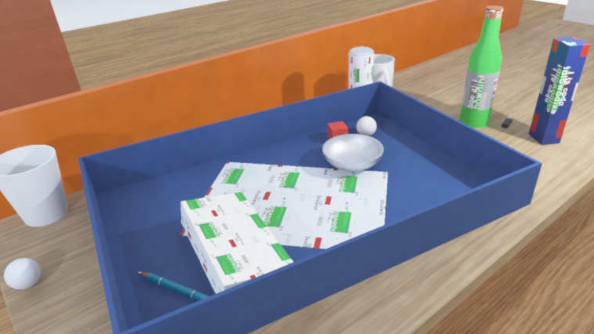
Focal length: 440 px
| dist the pen at (174,286) to the box at (558,89) | 0.710 m |
| depth of the ball at (22,274) | 0.566 m |
| the box at (558,89) depth estimate | 0.765 m |
| d(pixel (478,194), pixel (39,195)) | 0.636 m |
| the pen at (174,286)-pixel (515,275) closer to camera | The pen at (174,286) |
| estimated depth of pixel (100,162) | 0.742 m |
| d(the ball at (22,274), pixel (515,275)) | 1.333 m |
| foreground pick, pixel (570,295) vs pixel (108,242) | Pixel (108,242) |
